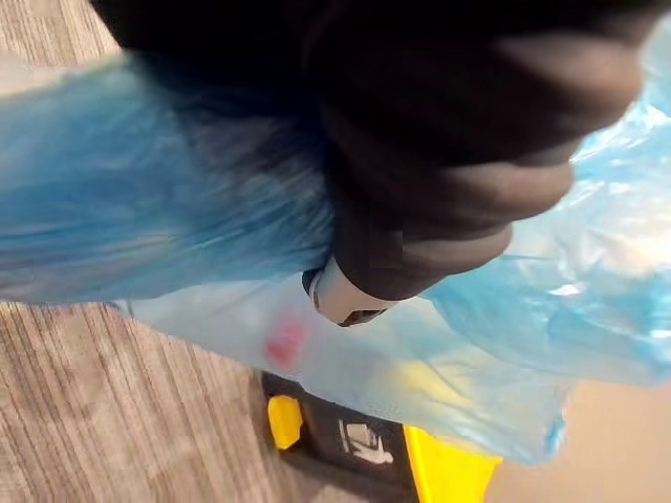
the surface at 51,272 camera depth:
105 mm
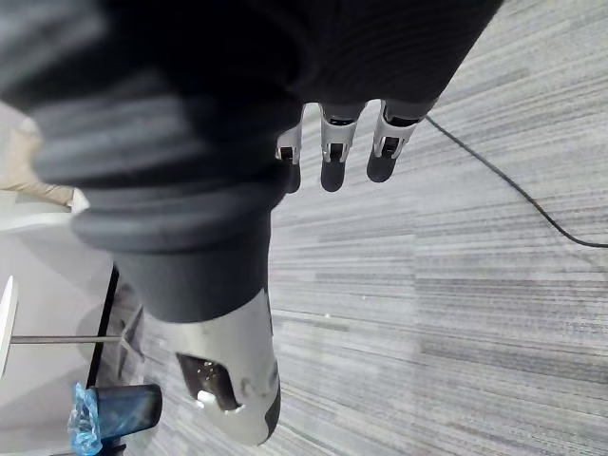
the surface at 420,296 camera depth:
586 mm
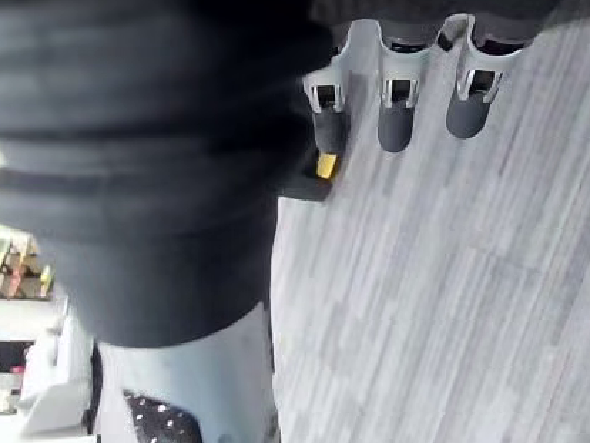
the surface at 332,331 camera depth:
1145 mm
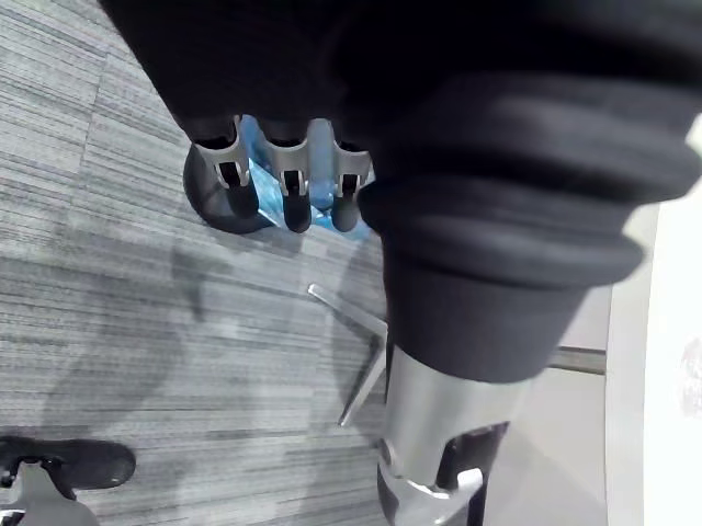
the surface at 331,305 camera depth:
700 mm
